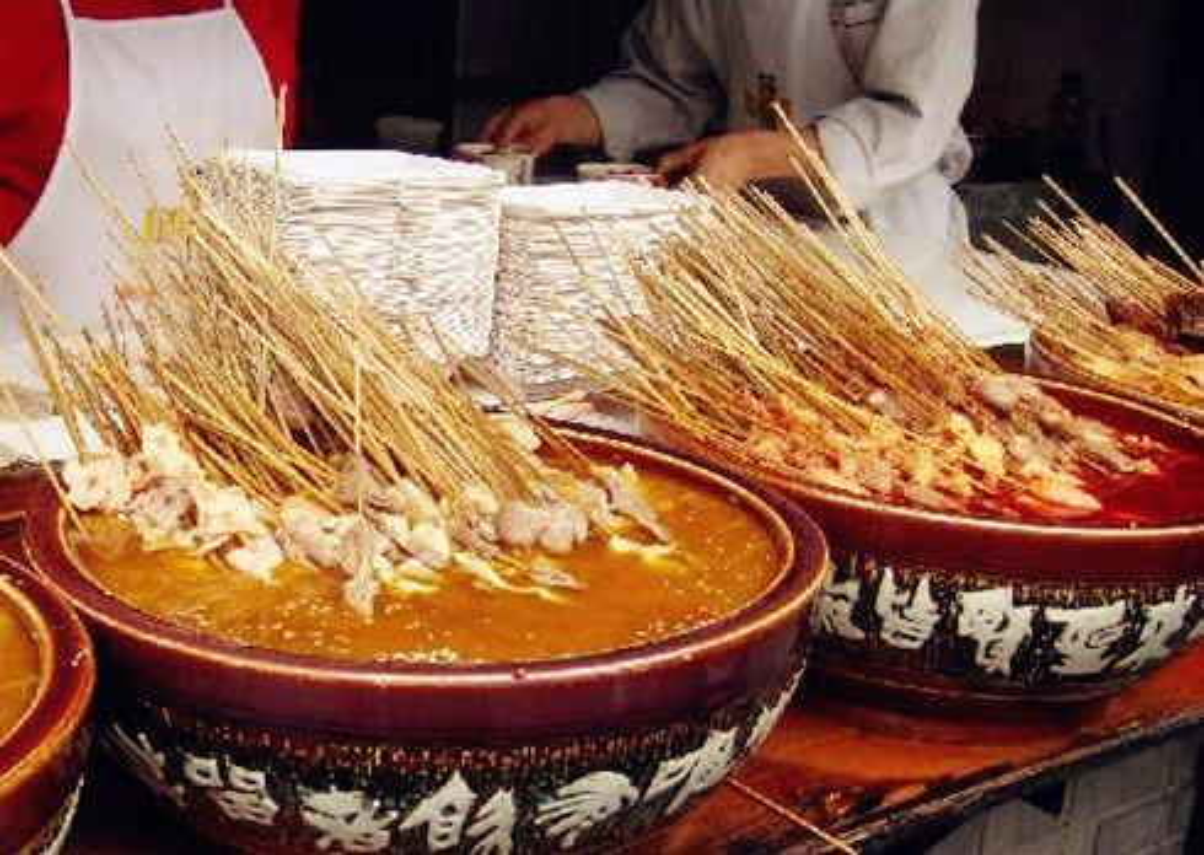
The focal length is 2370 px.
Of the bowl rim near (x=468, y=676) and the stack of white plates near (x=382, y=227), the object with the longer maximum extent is the bowl rim.
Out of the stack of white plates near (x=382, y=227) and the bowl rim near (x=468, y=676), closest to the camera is the bowl rim.
